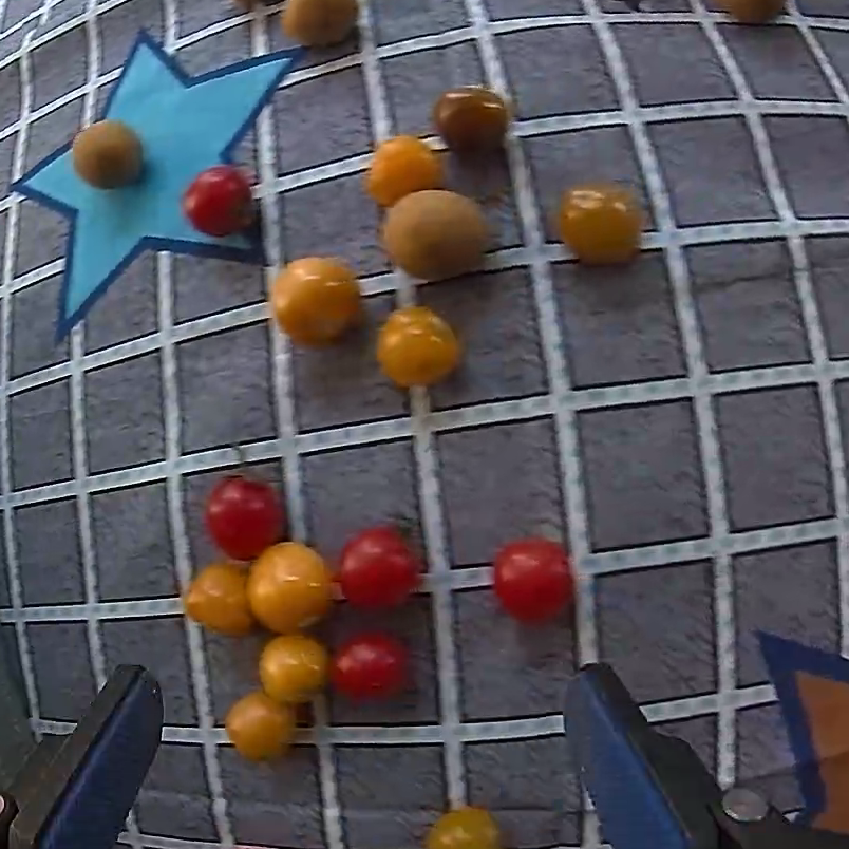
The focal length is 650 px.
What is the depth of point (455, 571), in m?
0.176
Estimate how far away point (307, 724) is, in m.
0.188
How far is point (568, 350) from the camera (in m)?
0.166
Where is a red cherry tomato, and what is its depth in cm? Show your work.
Position in the image: (532, 569)
Endpoints: (533, 539), (533, 621)
Span in pixels = 621 − 539 = 82 px
Physical span ≈ 2.1 cm
Distance from the camera = focal length × physical span / span in pixels = 650 × 2.1 / 82 = 16.6 cm
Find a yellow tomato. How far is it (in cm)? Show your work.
Position in the image: (285, 579)
Endpoints: (289, 542), (289, 633)
Span in pixels = 633 − 542 = 91 px
Physical span ≈ 2.5 cm
Distance from the camera = focal length × physical span / span in pixels = 650 × 2.5 / 91 = 17.9 cm
